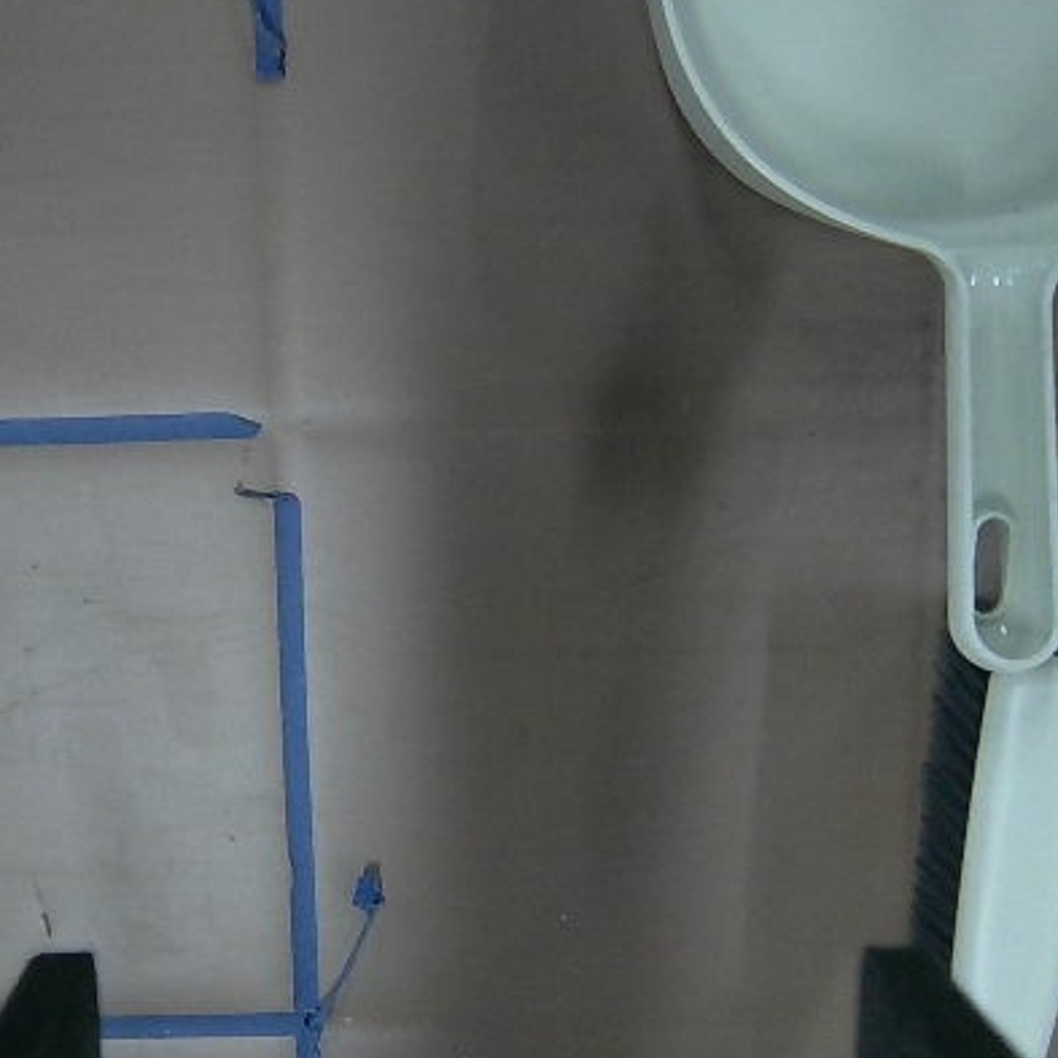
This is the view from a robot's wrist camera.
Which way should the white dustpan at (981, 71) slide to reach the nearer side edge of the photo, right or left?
Right.
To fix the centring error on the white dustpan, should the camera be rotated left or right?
Right.
